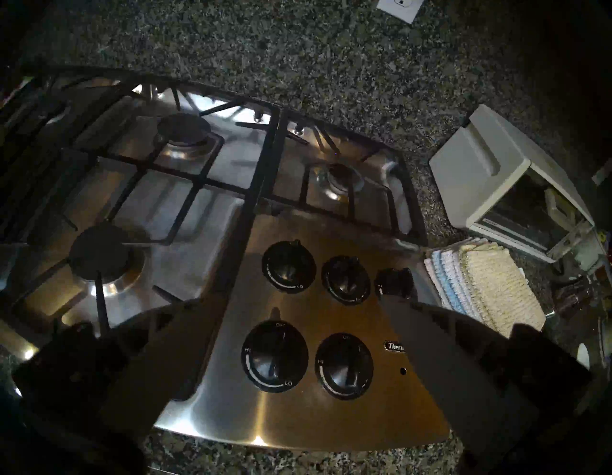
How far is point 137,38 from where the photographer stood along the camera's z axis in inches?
14.93

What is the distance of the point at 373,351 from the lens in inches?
10.12

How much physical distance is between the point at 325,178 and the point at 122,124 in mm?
334

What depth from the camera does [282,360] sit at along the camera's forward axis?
0.222m

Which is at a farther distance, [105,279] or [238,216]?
[238,216]

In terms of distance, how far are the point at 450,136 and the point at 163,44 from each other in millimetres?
659

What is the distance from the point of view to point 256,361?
21.4 cm

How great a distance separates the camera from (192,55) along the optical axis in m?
0.419

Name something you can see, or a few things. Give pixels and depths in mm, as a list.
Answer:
- white toaster oven [507,185]: 336 mm
- knobs [275,358]: 220 mm

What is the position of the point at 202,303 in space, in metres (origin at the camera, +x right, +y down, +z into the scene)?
(-0.041, 0.028, 0.093)

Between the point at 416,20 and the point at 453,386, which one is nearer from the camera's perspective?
the point at 453,386

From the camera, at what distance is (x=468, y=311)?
283 mm

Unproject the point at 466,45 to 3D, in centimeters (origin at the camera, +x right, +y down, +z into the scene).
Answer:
(30.4, -35.0, 34.0)

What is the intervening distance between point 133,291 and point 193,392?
0.128m

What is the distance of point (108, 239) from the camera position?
0.753 feet

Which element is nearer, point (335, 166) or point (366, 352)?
point (366, 352)

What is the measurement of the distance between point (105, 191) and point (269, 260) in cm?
21.7

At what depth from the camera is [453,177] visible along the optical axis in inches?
18.16
